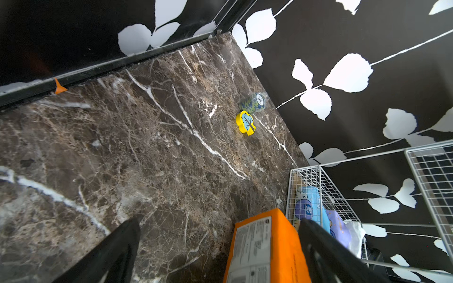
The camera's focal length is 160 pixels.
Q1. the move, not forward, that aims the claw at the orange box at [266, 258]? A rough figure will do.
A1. Translate 5 cm to the right and 12 cm down.

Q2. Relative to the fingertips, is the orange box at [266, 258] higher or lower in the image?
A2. The orange box at [266, 258] is lower in the image.

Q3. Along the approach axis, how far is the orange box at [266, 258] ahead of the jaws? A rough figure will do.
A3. Still 5 cm.

